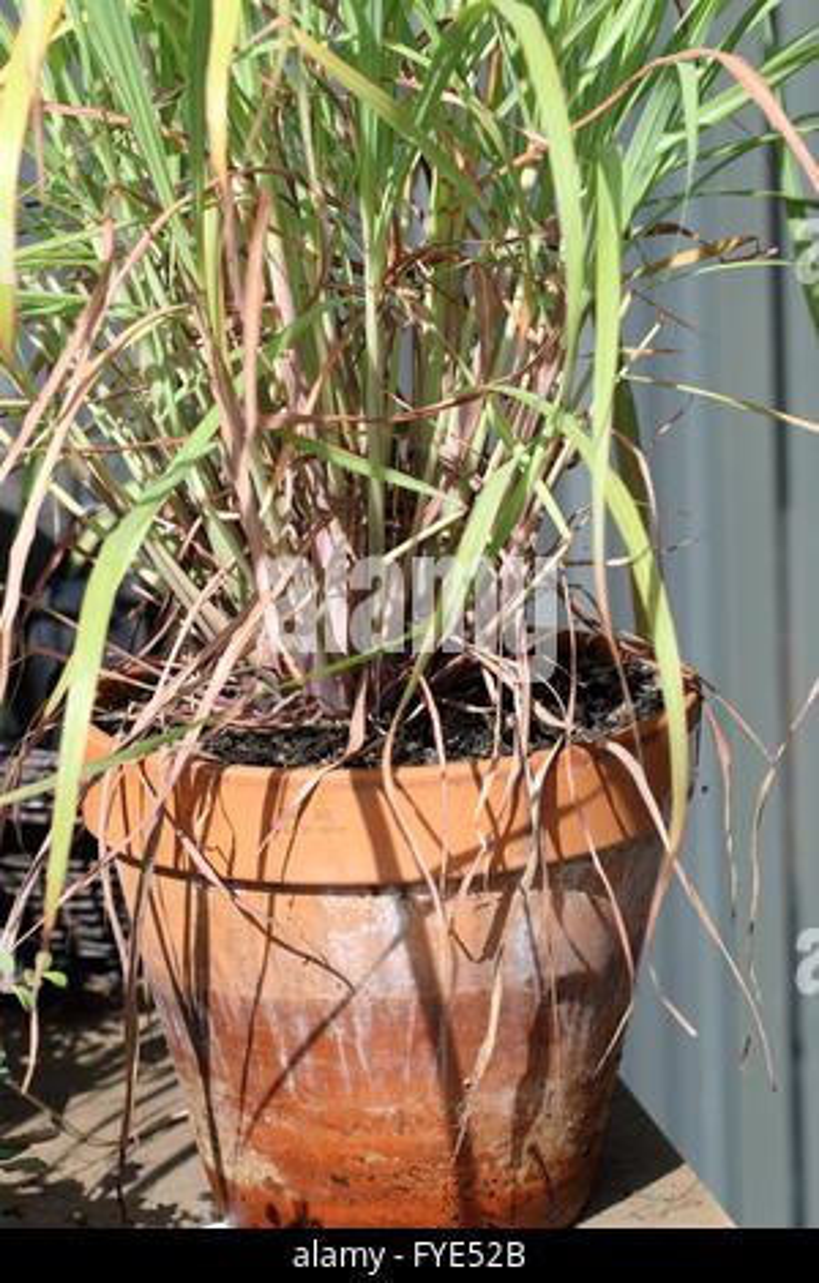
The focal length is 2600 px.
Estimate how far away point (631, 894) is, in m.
1.337
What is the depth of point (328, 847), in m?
1.261
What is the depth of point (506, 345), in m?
1.313
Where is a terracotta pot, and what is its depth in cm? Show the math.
Location: (380, 989)
Edge pixels: (146, 929), (615, 1027)
Apparent size = sqrt((615 - 146)^2 + (1027 - 929)^2) = 479 px
Physical size ≈ 24.0 cm
Distance = focal length * physical size / apparent size = 2600 * 24.0 / 479 = 130.3 cm
